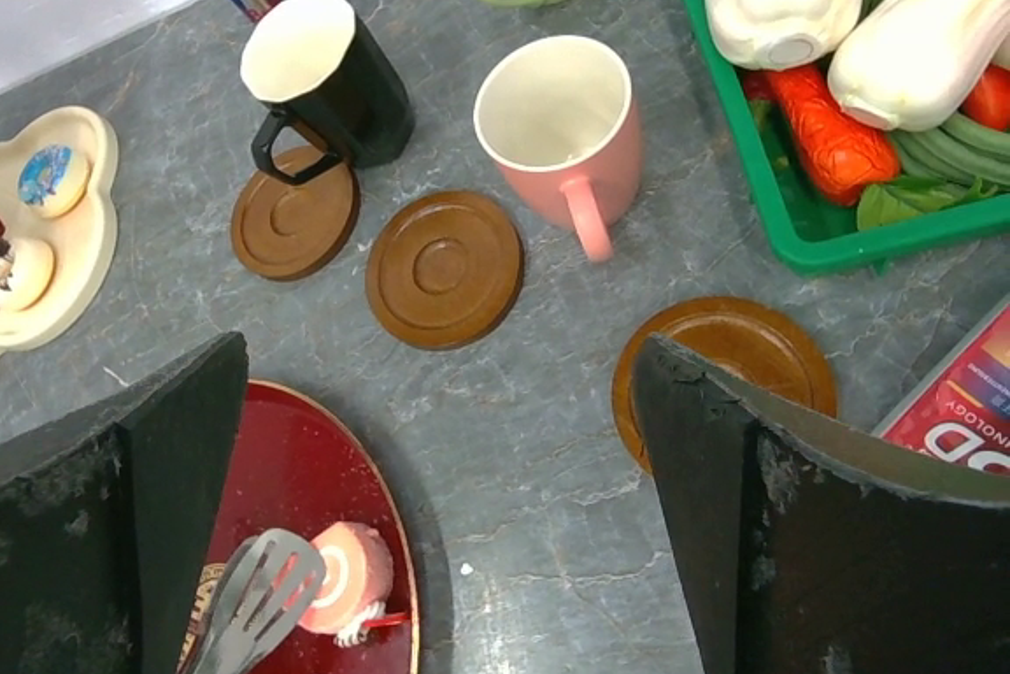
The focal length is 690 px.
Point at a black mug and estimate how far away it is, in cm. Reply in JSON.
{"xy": [314, 65], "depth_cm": 41.7}
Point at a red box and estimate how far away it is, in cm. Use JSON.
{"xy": [953, 418], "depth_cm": 29.1}
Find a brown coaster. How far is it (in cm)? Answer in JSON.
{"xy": [446, 258], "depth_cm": 45.4}
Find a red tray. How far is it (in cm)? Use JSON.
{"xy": [302, 474], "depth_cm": 44.0}
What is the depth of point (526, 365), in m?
0.413
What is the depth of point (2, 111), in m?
0.757
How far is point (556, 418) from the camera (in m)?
0.395
